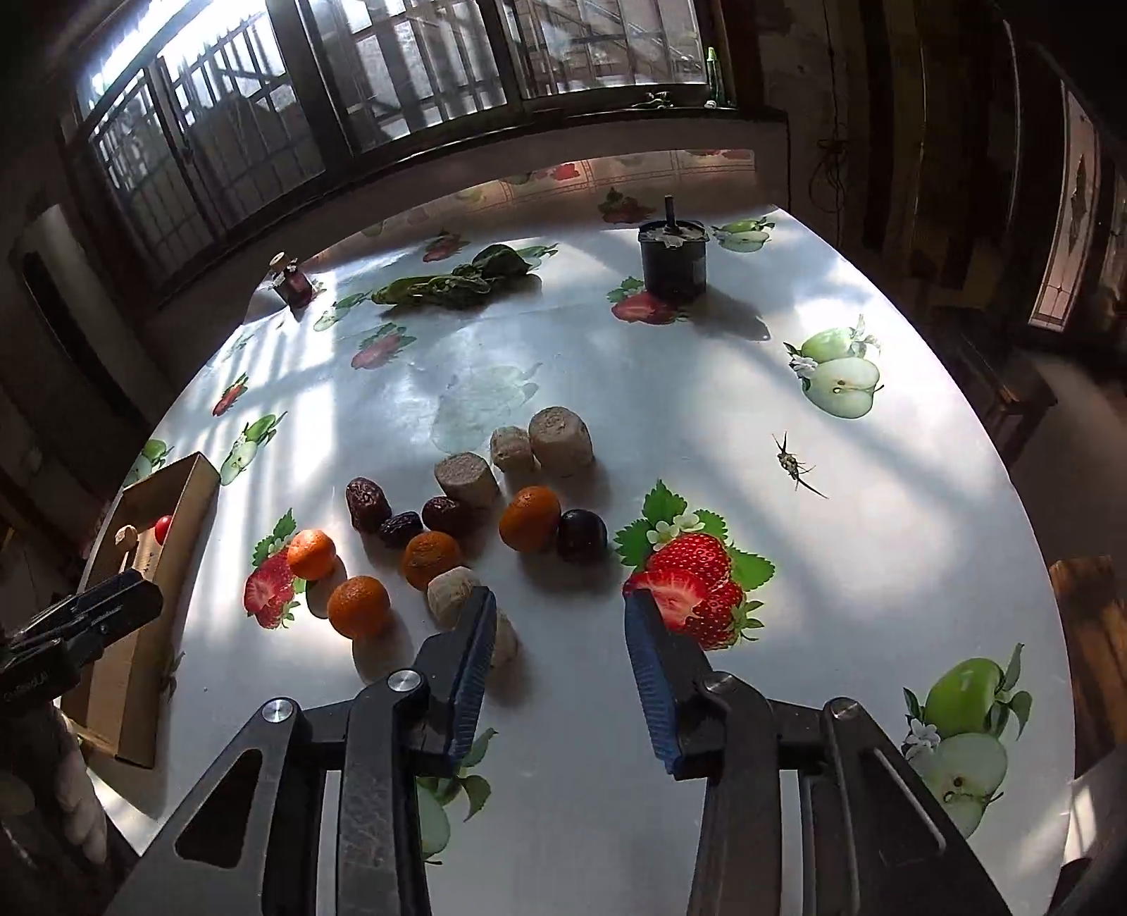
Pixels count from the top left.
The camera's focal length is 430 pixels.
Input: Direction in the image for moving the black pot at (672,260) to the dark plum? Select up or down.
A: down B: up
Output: A
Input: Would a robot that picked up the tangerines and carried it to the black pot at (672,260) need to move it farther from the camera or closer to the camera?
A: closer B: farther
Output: B
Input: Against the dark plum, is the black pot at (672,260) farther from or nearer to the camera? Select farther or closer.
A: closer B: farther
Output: B
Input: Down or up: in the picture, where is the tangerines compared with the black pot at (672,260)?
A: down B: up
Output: A
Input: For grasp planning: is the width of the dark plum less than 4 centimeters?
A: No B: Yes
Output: B
